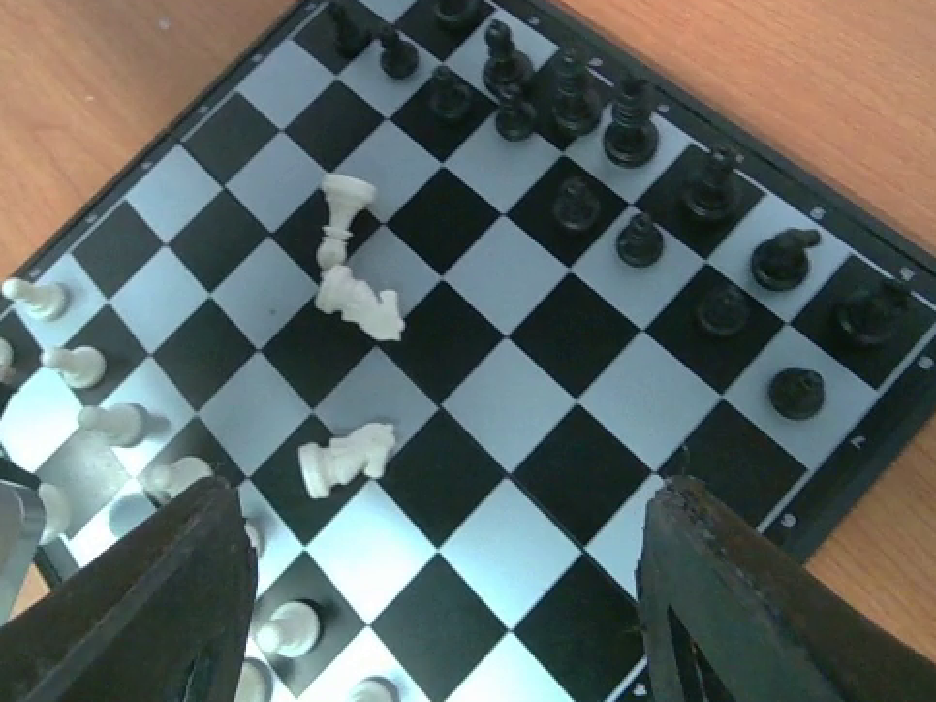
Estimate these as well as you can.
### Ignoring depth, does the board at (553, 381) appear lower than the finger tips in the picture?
no

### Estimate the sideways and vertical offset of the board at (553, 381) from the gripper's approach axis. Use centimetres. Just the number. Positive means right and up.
[3.5, -7.5]

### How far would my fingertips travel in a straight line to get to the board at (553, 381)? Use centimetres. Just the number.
15.9

